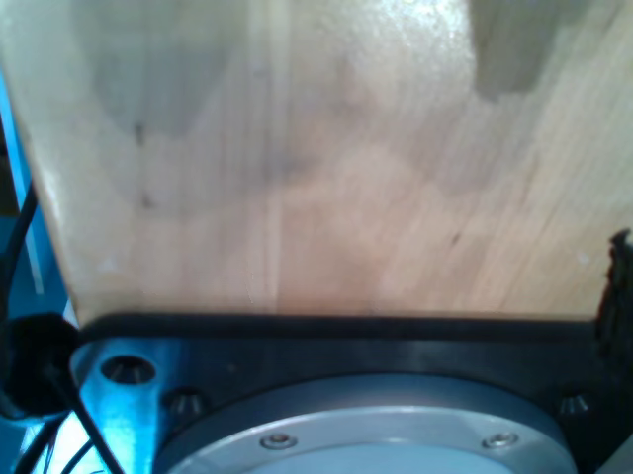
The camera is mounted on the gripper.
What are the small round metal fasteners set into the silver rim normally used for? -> Holding parts together
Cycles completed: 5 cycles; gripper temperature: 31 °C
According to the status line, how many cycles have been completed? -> The status line states that 5 cycles have been completed.
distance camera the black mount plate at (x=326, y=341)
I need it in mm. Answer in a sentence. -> The scene depth at the black mount plate at (x=326, y=341) is 134mm.
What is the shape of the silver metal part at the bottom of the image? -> Round, like a disc
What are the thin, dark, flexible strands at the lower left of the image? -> Black cables
